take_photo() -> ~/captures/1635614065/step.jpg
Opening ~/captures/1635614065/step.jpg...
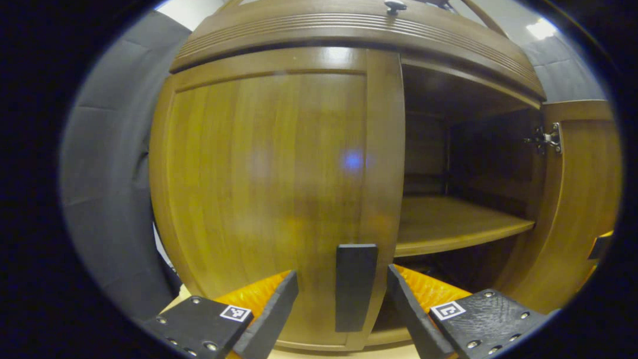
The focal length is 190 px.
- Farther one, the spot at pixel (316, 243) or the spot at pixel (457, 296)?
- the spot at pixel (316, 243)
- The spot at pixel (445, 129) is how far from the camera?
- 0.36 m
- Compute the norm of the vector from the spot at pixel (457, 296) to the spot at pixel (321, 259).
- 0.11 m
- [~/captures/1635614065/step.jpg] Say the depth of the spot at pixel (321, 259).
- 0.14 m
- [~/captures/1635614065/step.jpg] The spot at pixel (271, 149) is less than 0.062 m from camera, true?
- no
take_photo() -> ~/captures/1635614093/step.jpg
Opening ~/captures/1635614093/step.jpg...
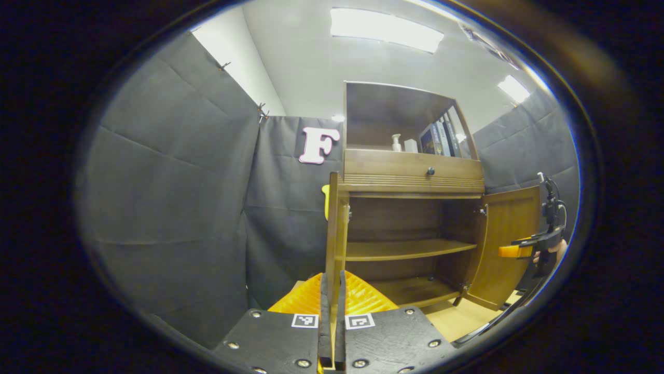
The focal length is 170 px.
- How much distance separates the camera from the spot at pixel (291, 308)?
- 0.07 m
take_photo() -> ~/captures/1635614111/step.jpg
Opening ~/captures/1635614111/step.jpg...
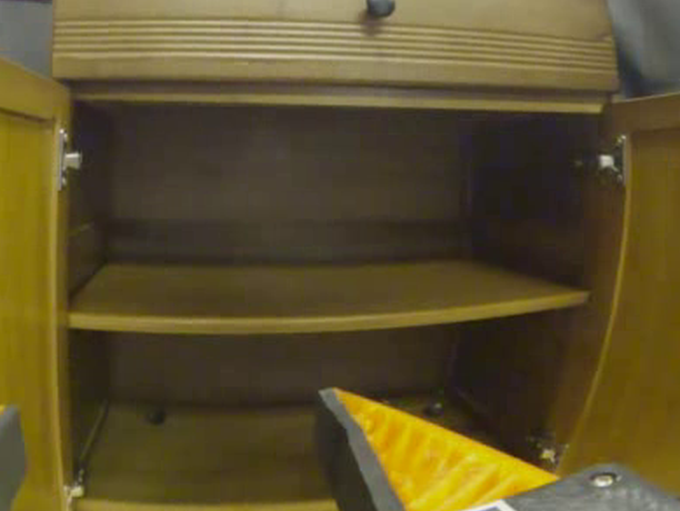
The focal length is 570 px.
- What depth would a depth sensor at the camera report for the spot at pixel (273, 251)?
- 0.61 m
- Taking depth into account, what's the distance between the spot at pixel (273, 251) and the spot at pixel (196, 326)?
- 0.24 m
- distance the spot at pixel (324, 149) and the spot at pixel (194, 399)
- 0.36 m
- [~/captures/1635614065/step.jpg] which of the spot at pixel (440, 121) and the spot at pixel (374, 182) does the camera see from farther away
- the spot at pixel (440, 121)
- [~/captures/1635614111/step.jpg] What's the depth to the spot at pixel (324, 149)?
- 0.61 m
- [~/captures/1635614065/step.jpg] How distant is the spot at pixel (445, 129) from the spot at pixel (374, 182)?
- 0.37 m
